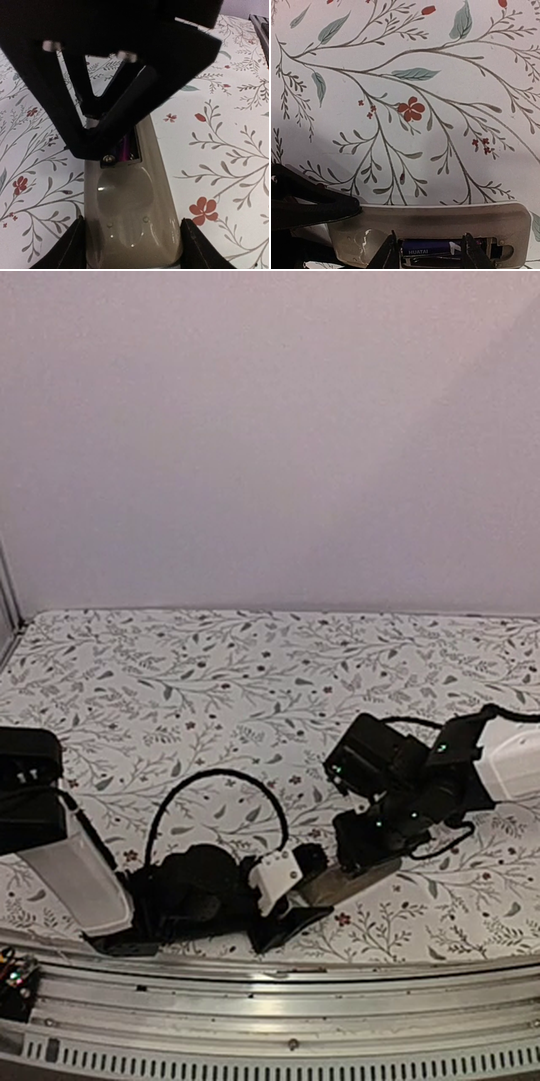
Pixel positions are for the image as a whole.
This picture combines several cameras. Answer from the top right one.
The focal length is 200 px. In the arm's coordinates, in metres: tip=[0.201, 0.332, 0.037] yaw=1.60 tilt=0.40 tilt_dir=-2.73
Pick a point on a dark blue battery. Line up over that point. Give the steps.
Dark blue battery: at (429, 247)
Where the gripper would land: (431, 233)
Gap right in the image ≈ 0.000 m
Gap up in the image ≈ -0.008 m
Image right, in the arm's axes = (cos(yaw), sin(yaw)) = (cos(1.60), sin(1.60)) = (-0.029, 1.000)
Image up, in the arm's axes = (-sin(yaw), cos(yaw)) = (-1.000, -0.029)
Move = gap right * image right + gap up * image up = 0.000 * (-0.029, 1.000) + (-0.008) * (-1.000, -0.029) = (0.008, 0.000) m
Target = tip + move = (0.201, 0.332) + (0.008, 0.000) = (0.209, 0.332) m
Length of the move = sqrt(0.008^2 + 0.000^2) = 0.008 m
Lined up already (within 0.02 m)? 0.008 < 0.02, so yes
